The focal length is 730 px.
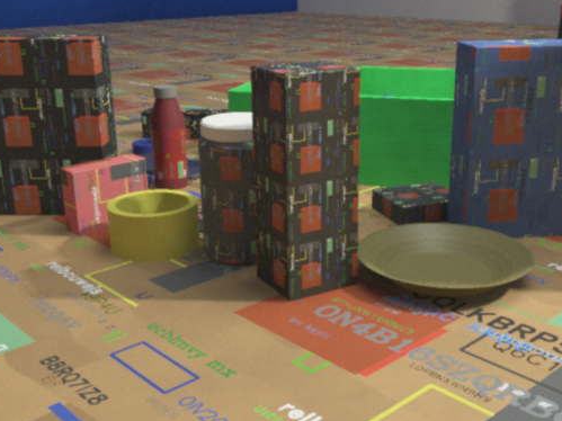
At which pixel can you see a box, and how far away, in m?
[305, 176], 0.615 m

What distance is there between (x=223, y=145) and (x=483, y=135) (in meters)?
0.268

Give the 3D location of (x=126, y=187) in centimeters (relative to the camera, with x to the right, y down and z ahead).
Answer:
(-17.5, -2.6, 83.7)

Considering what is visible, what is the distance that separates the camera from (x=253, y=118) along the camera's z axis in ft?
2.115

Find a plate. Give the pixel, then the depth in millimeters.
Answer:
(445,258), 720 millimeters

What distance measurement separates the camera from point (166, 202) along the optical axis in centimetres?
80.6

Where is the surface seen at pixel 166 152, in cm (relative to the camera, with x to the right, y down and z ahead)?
(-15.0, -7.6, 96.0)

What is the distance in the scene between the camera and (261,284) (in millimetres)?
681

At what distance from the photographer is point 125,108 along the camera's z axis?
1556mm

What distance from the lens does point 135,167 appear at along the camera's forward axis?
839mm

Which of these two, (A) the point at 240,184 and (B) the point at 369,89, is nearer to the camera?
(A) the point at 240,184

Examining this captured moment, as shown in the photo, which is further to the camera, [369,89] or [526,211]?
[369,89]

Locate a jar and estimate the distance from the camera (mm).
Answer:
(228, 188), 692 mm

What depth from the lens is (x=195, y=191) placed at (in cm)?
96.7

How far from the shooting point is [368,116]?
3.118ft

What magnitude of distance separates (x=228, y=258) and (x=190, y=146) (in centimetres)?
52.9

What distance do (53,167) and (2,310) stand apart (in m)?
0.263

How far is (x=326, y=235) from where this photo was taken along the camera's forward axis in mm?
642

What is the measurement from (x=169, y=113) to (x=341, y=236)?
387 millimetres
